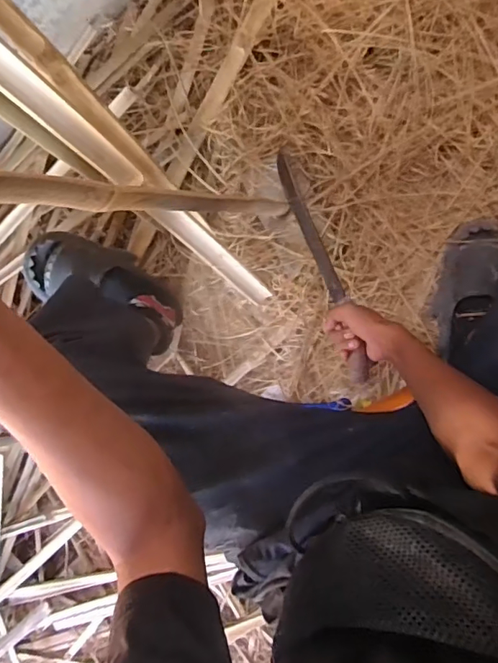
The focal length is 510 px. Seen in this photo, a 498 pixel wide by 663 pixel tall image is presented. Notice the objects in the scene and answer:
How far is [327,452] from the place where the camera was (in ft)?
1.901

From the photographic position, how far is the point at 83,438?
14.01 inches

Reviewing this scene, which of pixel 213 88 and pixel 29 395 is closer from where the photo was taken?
pixel 29 395

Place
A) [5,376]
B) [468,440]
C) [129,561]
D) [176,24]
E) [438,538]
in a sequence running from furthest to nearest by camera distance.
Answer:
[176,24] > [468,440] > [129,561] > [5,376] > [438,538]

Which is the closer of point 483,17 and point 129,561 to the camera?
point 129,561

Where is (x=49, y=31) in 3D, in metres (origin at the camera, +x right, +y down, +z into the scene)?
(-0.310, -0.466, 0.795)

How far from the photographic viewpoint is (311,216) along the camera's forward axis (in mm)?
855

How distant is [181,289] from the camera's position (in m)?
0.985

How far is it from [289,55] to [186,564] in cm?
78.1

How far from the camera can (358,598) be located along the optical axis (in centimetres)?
33.0

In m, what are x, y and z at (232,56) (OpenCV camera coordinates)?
(-0.027, -0.464, 0.863)

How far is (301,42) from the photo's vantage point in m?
0.826

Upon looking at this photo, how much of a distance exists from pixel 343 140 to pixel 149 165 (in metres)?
0.326

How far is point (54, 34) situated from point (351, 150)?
504 millimetres

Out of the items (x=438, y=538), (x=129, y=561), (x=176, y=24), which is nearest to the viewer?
(x=438, y=538)

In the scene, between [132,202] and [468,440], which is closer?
[132,202]

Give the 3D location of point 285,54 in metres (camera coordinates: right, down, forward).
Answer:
(0.060, -0.456, 0.842)

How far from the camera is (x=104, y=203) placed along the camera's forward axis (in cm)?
40.8

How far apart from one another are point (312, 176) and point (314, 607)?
0.666 m

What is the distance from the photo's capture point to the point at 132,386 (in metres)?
0.526

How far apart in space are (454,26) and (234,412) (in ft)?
2.116

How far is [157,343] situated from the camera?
2.677ft

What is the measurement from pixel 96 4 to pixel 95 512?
815mm
